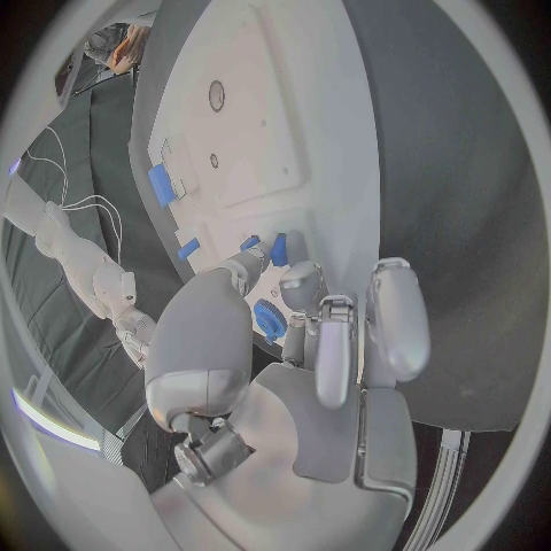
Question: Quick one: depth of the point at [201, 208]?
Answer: 21.0 cm

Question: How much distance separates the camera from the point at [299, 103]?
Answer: 7.4 cm

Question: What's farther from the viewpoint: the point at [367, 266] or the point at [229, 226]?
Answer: the point at [229, 226]

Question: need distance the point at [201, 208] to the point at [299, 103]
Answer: 18.7 cm

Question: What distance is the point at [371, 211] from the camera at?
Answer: 8.5 cm

